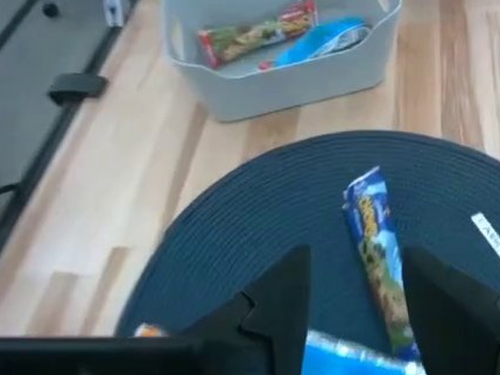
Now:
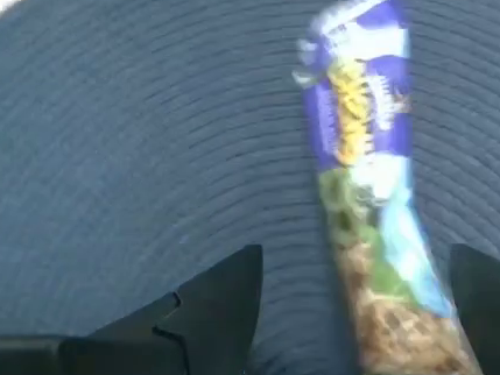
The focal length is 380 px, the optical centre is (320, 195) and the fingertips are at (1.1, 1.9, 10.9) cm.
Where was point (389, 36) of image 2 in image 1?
[379, 185]
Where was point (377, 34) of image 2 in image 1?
[374, 184]
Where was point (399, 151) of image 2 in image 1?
[389, 229]
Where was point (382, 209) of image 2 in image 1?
[386, 252]
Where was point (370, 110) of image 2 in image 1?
[375, 213]
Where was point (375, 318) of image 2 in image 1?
[388, 299]
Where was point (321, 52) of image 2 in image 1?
[351, 194]
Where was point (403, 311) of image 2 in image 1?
[399, 295]
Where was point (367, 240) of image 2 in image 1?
[380, 265]
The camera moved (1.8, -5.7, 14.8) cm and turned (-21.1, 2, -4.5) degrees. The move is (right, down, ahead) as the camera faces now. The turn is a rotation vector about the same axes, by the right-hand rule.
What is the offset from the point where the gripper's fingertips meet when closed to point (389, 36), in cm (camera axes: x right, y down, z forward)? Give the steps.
In image 1: (379, 185)
Lens distortion: small
Corrected for the turn = (379, 185) rotated by (21.1, -2, 4.5) degrees = (376, 42)
Disparity in x = 376 - 389 = -13 px
Pixels from centre = 376 - 320 = 56 px
Depth = (focal length · move right - pixels from centre · move ahead) / disparity = (380 · 1.8 - 56 · 14.8) / (-13) = (684 - 828.8) / (-13) = -144.8 / (-13) = 11.1 cm
Right of the camera = (x - centre x) · depth / focal length = (389 - 320) · 11.1 / 380 = 2.0 cm
Down from the camera = (y - centre y) · depth / focal length = (36 - 195) · 11.1 / 380 = -4.6 cm
From the fingertips = (right, down, depth) - fingertips = (2.0, -4.6, 11.1) - (1.1, 1.9, 10.9) = (0.9, -6.5, 0.2) cm
Between the fingers? no
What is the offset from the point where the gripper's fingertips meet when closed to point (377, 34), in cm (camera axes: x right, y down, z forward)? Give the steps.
In image 1: (374, 184)
Lens distortion: small
Corrected for the turn = (374, 184) rotated by (21.1, -2, 4.5) degrees = (371, 40)
Disparity in x = 371 - 377 = -6 px, too small to triangulate
Depth by eye ≈ 12.0 cm
Right of the camera = (x - centre x) · depth / focal length = (377 - 320) · 12.0 / 380 = 1.8 cm
Down from the camera = (y - centre y) · depth / focal length = (34 - 195) · 12.0 / 380 = -5.1 cm
From the fingertips = (right, down, depth) - fingertips = (1.8, -5.1, 12.0) - (1.1, 1.9, 10.9) = (0.7, -7.0, 1.1) cm
Between the fingers? no
